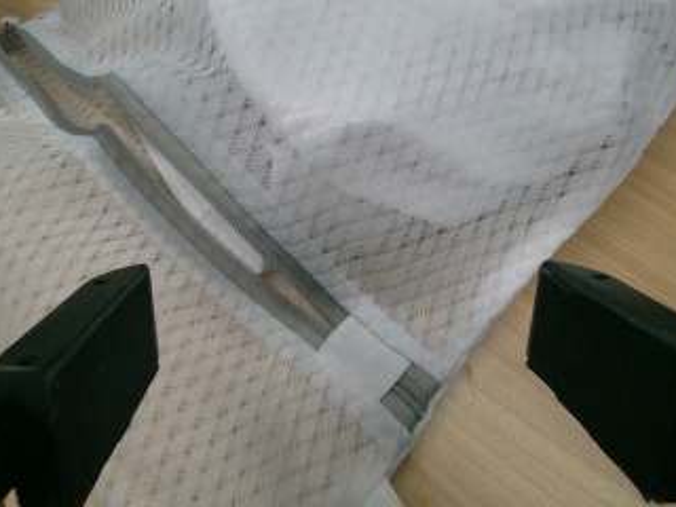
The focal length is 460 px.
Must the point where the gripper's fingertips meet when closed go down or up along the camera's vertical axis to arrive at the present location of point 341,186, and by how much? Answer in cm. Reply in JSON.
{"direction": "up", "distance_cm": 3.0}

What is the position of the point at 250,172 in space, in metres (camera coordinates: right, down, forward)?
(-0.034, -0.031, 0.174)

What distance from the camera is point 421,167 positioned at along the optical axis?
0.165 m

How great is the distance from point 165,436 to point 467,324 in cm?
10.3

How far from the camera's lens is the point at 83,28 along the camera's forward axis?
0.224 metres

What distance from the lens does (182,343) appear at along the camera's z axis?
147mm

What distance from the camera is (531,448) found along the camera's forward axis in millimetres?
144

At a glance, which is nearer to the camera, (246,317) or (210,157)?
(246,317)

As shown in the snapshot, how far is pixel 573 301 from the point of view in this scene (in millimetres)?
86

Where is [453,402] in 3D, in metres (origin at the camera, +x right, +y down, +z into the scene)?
(0.036, 0.047, 0.148)

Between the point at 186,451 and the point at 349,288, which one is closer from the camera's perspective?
the point at 186,451

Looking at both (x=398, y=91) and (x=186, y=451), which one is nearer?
(x=186, y=451)

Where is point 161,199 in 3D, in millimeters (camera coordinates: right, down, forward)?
(-70, -21, 176)

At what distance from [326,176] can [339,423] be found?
84 millimetres

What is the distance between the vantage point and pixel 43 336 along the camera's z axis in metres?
0.061

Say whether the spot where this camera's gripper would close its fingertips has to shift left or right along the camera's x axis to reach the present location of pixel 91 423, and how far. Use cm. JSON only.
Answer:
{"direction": "left", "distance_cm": 3.6}

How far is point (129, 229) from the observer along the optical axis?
6.57 inches

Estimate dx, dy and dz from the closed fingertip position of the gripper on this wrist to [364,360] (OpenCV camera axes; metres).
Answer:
(0.008, 0.028, 0.035)

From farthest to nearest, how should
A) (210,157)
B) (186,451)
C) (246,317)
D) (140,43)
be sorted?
(140,43) → (210,157) → (246,317) → (186,451)

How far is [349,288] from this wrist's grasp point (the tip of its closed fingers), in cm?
5.0

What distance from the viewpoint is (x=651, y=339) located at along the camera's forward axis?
70mm

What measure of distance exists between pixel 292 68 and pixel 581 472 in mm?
163

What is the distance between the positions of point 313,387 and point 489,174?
0.096 metres

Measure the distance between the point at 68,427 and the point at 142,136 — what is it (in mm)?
155

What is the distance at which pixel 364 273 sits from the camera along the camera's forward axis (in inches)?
6.51

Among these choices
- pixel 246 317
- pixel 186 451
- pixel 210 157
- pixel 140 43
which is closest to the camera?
pixel 186 451

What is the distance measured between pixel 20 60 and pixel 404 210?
0.681 feet
